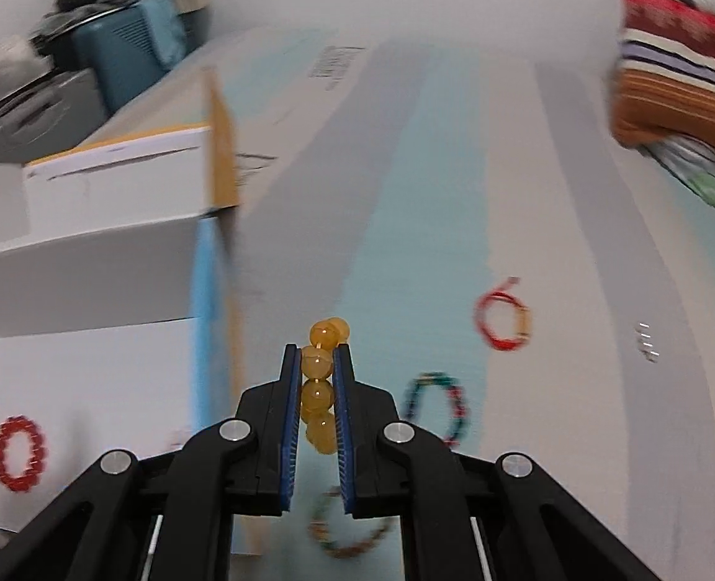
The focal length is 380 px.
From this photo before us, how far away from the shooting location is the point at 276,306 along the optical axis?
0.368m

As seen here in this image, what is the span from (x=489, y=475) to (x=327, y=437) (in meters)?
0.061

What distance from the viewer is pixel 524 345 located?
34.0 centimetres

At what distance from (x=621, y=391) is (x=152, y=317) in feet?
1.536

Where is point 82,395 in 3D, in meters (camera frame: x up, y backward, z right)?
(-0.104, -0.282, -0.254)

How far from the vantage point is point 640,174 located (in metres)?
0.606

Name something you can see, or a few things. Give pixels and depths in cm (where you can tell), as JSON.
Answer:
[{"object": "cluttered blue case", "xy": [131, 40], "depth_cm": 76.3}, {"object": "bed", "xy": [435, 207], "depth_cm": 49.0}, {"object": "yellow bead bracelet", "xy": [318, 387]}]

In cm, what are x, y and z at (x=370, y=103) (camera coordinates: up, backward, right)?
(38.1, -72.2, 3.2)

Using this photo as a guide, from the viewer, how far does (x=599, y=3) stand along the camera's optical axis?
72.0 centimetres

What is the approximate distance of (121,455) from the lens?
5.9 cm

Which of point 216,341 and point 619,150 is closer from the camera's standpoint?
point 216,341

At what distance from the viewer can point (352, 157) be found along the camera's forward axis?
0.574 meters

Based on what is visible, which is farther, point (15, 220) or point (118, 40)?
point (118, 40)

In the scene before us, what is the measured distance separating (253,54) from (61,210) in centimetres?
73.7

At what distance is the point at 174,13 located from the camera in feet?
2.823

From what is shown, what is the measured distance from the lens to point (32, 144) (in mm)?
587

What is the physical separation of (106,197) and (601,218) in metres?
0.732

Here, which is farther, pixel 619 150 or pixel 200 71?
pixel 200 71
